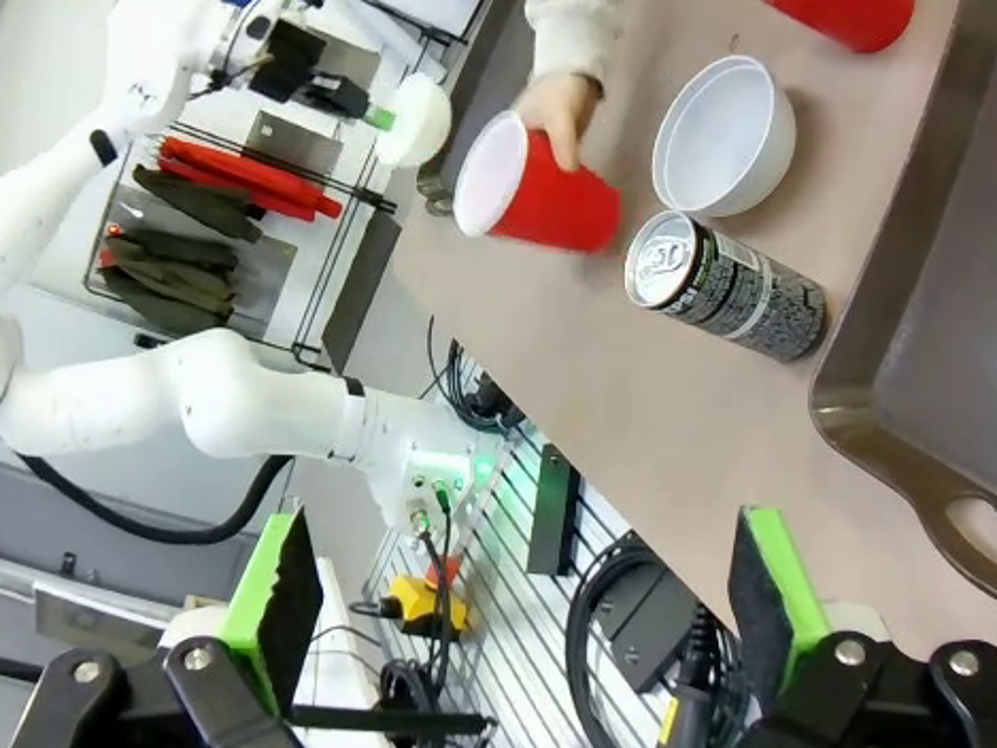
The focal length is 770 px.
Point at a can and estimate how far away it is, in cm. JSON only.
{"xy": [687, 273], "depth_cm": 36.6}
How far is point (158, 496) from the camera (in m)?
4.391
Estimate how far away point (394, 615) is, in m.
0.909
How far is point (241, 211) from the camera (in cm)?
418.7
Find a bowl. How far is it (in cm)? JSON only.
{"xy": [725, 139], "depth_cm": 52.9}
